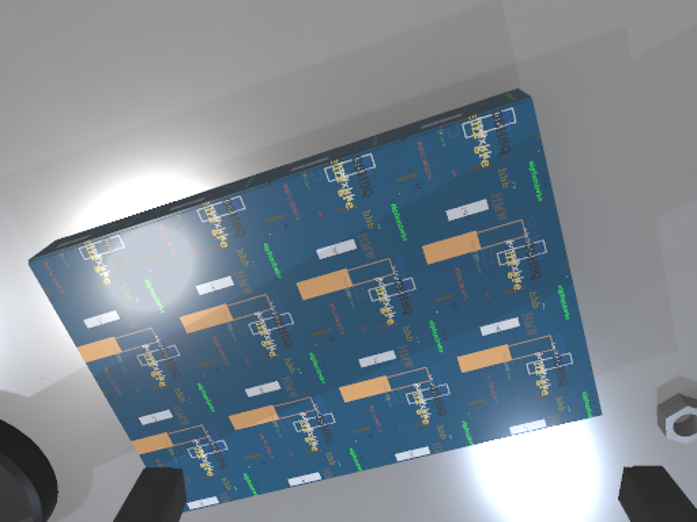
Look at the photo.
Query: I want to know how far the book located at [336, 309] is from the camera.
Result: 25.3 cm
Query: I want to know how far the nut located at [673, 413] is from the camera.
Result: 28.2 cm
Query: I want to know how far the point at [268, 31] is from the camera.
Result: 23.5 cm
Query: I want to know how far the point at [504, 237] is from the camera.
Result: 23.7 cm
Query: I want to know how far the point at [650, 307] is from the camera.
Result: 27.2 cm
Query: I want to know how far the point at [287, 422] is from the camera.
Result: 27.7 cm
